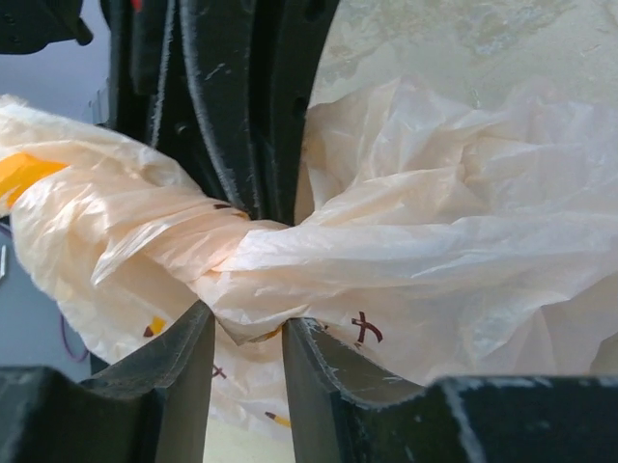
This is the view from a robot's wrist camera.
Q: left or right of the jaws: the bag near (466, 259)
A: Right.
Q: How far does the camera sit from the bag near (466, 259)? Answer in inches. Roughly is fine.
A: About 5 inches.
